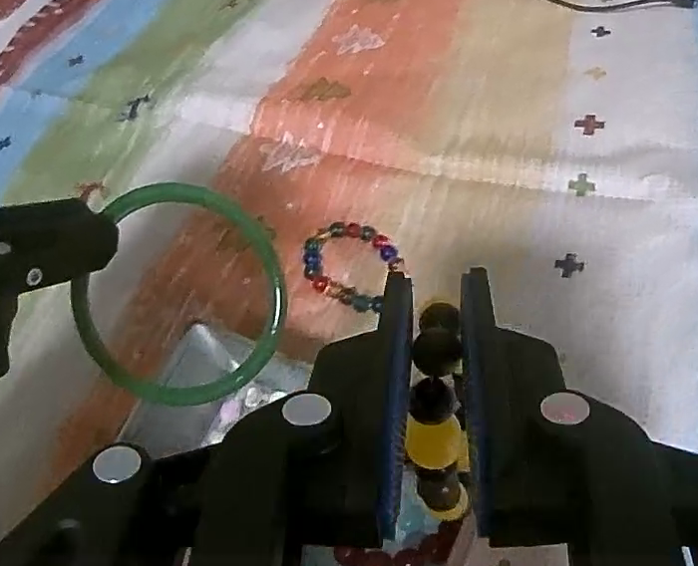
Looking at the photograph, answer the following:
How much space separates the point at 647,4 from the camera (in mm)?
437

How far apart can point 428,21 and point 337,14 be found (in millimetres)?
81

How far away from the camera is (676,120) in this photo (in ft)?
1.197

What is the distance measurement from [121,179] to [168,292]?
0.383 feet

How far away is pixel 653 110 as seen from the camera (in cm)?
37.4

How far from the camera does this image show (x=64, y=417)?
31.9 cm

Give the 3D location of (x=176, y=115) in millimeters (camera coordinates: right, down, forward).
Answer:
(-134, -122, 444)

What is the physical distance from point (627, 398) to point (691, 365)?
4.0cm

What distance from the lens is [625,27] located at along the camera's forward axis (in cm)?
42.6

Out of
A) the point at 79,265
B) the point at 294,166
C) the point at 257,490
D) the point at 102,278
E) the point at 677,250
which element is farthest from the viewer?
the point at 294,166

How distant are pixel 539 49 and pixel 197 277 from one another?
30.1cm

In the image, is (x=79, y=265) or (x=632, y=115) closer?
(x=79, y=265)

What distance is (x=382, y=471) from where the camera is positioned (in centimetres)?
8.1

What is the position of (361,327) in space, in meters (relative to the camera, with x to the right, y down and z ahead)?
(0.006, 0.024, 0.331)

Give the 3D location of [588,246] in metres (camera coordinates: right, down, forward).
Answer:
(0.136, -0.018, 0.330)

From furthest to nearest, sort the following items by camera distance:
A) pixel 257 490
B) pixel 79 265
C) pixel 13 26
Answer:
1. pixel 13 26
2. pixel 79 265
3. pixel 257 490

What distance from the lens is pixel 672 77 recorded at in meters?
0.387

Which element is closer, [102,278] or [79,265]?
[79,265]

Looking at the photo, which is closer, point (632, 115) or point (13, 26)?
point (632, 115)

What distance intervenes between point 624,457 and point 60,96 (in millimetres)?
546

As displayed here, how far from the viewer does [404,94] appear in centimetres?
42.3

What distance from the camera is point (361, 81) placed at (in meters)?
0.437

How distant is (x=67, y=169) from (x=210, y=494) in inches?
16.97
